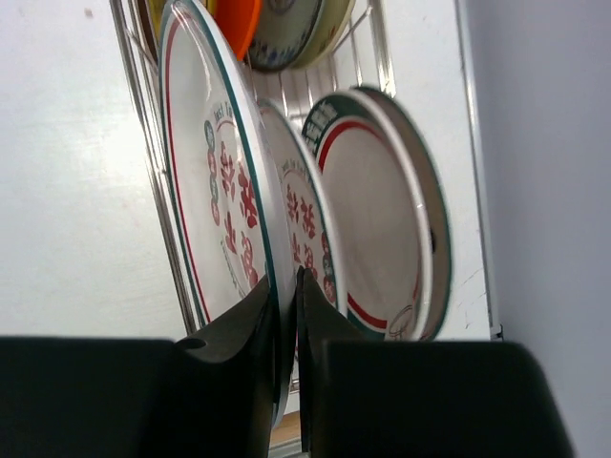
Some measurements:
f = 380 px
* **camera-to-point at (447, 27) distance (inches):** 16.8
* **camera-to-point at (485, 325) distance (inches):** 19.0
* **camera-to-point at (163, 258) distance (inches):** 15.0
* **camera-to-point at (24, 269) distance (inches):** 13.9
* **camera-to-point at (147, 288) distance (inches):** 15.0
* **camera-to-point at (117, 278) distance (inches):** 14.7
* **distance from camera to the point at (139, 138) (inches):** 14.4
